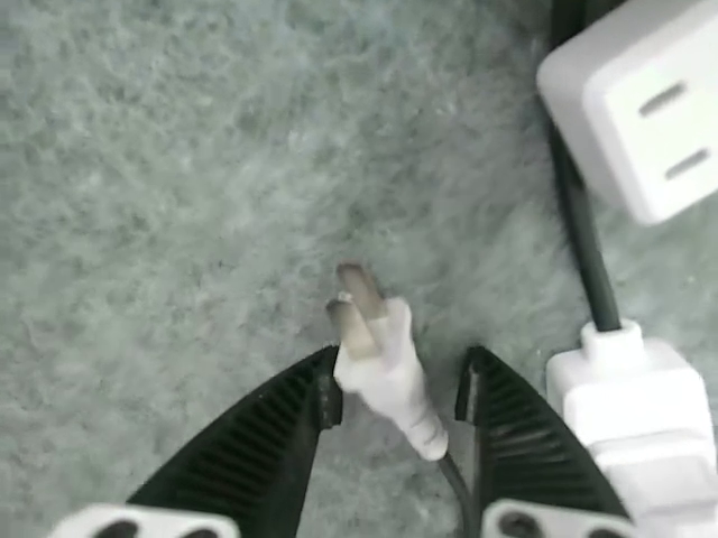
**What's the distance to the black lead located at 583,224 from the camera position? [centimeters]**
10.5 centimeters.

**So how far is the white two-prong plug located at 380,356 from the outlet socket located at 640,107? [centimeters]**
6.4 centimeters.

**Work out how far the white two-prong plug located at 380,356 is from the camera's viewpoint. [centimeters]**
10.4 centimeters.

